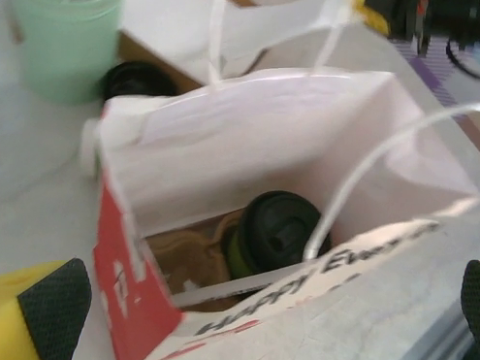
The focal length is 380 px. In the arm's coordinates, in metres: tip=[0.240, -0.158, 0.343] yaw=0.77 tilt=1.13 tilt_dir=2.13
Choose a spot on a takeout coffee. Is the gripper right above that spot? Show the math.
Takeout coffee: pixel (273, 233)
Where the gripper would land: below the image
Error right in the image ~ 0.088 m
Error up in the image ~ 0.100 m
Image right, in the arm's axes = (cos(yaw), sin(yaw)) = (cos(0.77), sin(0.77)) = (0.718, 0.696)
Image up, in the arm's axes = (-sin(yaw), cos(yaw)) = (-0.696, 0.718)
Move = error right * image right + error up * image up = 0.088 * (0.718, 0.696) + 0.100 * (-0.696, 0.718) = (-0.006, 0.133) m
Goal = tip + move = (0.240, -0.158) + (-0.006, 0.133) = (0.234, -0.025) m
Distance to move = sqrt((-0.006)**2 + 0.133**2) = 0.133 m
Lined up (within 0.02 m)? 0.133 >= 0.02, so no
